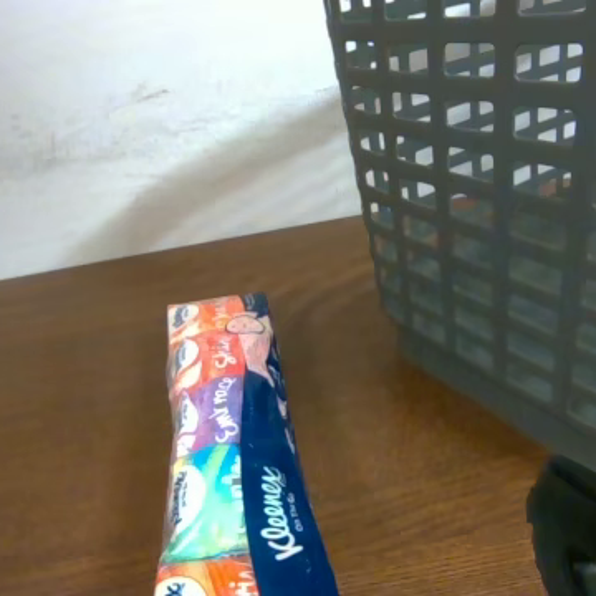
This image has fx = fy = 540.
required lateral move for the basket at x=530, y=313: right
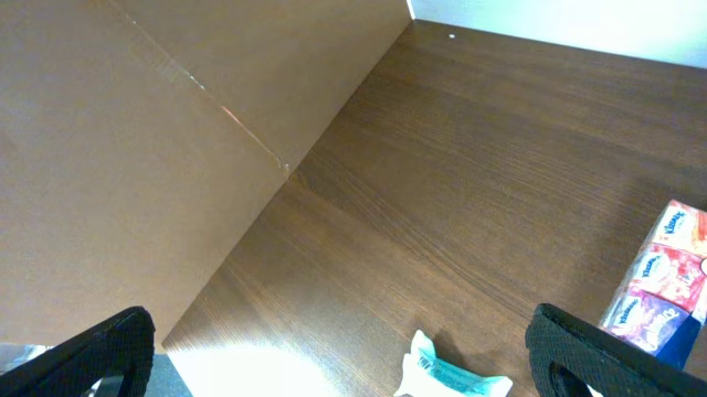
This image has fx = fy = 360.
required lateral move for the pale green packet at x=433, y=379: right
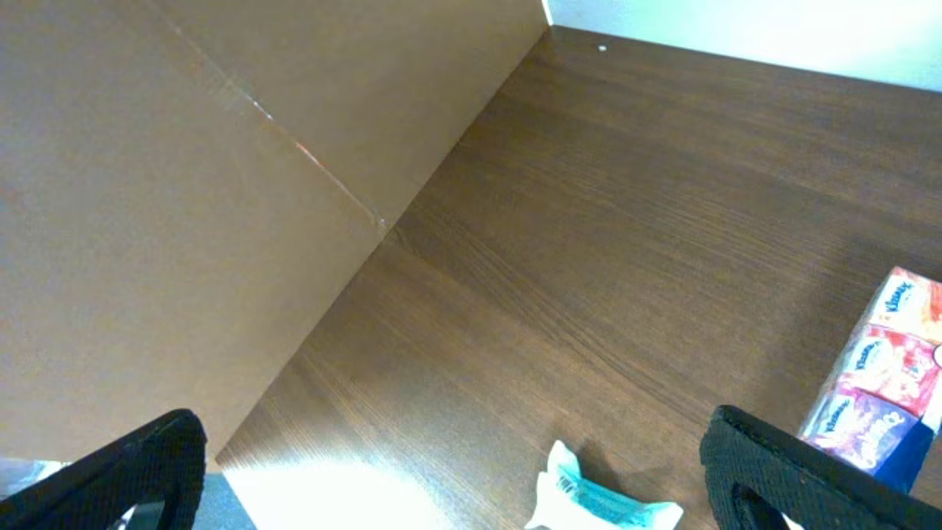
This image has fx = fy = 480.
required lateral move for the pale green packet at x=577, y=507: right
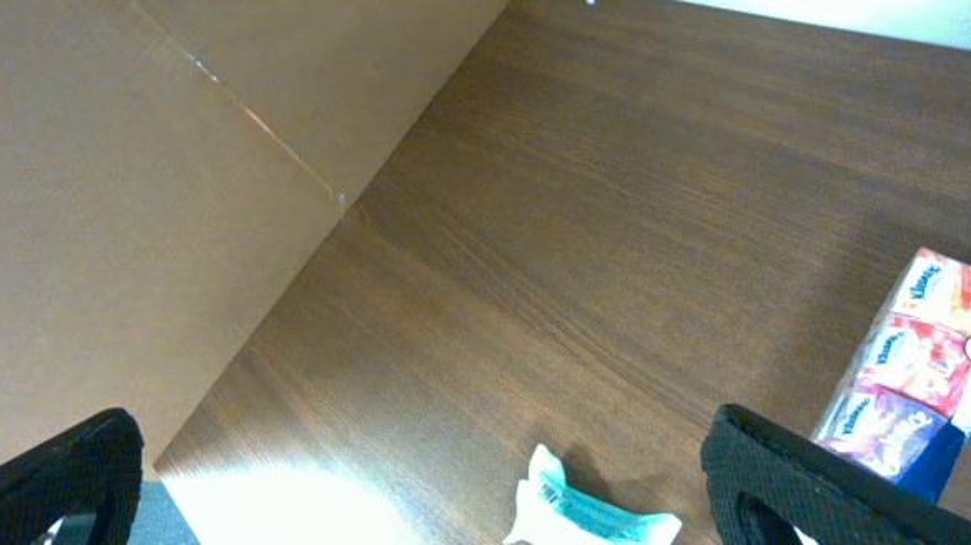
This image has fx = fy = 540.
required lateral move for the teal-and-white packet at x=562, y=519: right
